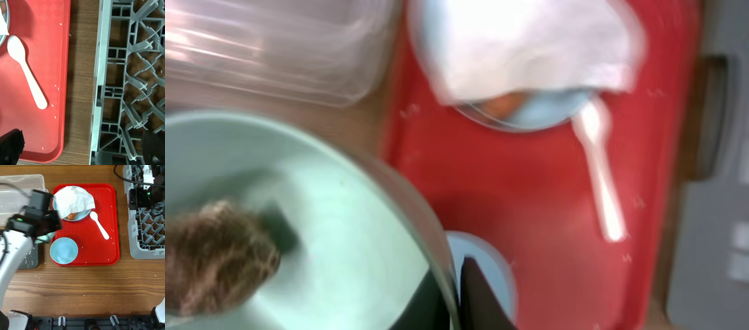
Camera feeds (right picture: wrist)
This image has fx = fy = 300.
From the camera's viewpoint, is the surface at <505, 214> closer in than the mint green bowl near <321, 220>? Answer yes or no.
no
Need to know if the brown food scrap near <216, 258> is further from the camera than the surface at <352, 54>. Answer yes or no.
no
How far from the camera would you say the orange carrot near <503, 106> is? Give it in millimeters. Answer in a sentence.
The z-distance from the camera to the orange carrot near <503, 106> is 254 mm.
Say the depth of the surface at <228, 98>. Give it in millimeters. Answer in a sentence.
The estimated depth of the surface at <228, 98> from the camera is 220 mm.
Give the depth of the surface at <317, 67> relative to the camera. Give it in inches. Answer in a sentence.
The depth of the surface at <317, 67> is 9.1 in.
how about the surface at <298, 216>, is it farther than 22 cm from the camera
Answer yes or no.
no
